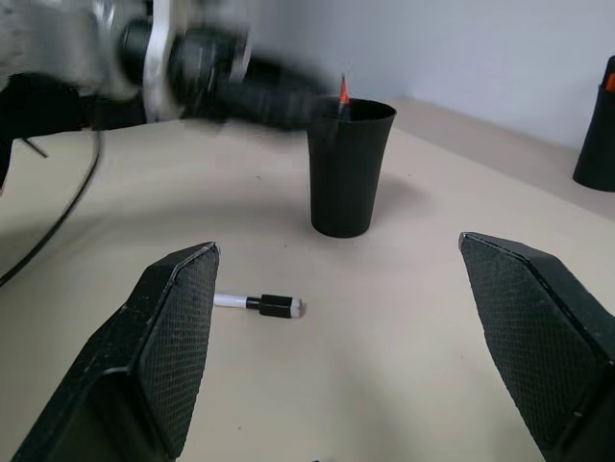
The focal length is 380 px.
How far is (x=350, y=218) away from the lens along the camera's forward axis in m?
0.358

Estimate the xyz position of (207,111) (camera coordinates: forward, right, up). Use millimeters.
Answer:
(250, -63, 78)

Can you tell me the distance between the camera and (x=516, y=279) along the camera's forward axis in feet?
0.249

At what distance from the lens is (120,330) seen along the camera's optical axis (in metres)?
0.062

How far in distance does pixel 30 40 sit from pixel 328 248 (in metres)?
0.264

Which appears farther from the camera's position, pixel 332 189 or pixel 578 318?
pixel 332 189

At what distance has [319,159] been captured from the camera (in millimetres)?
334

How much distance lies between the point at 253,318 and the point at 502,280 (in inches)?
8.43

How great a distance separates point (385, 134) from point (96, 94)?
0.747ft

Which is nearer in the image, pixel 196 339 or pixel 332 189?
pixel 196 339

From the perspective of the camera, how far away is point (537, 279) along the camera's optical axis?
0.070 m

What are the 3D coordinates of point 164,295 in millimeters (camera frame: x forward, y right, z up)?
(69, -25, -12)

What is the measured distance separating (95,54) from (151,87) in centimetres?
4.6

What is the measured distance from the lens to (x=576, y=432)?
61 mm

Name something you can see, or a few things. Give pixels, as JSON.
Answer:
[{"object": "marker", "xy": [342, 93]}, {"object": "cup", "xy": [348, 165]}]

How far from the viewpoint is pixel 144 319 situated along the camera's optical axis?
0.210 ft

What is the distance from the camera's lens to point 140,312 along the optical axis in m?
0.065
